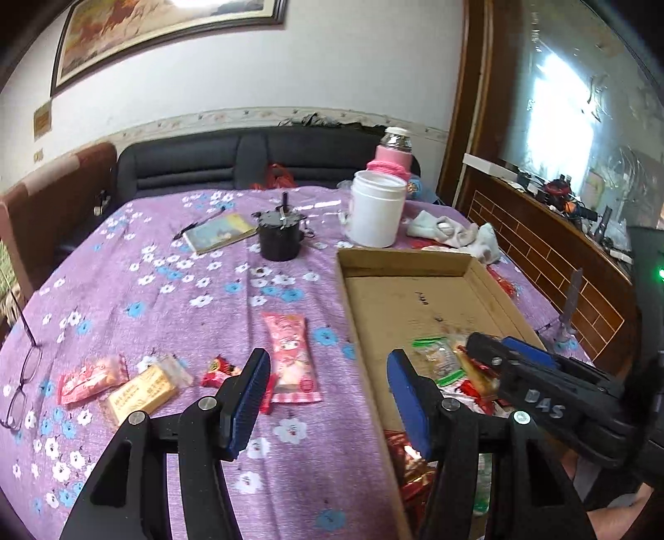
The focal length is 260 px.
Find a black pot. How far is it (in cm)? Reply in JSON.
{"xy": [280, 237], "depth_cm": 32.8}
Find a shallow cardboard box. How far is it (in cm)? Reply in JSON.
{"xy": [415, 299], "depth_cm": 29.6}
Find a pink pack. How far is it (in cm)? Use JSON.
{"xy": [291, 357], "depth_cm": 20.8}
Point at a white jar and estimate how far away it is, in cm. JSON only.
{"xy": [376, 212], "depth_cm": 36.2}
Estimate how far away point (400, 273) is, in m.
0.33
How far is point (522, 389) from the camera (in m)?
0.09
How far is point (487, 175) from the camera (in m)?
1.00
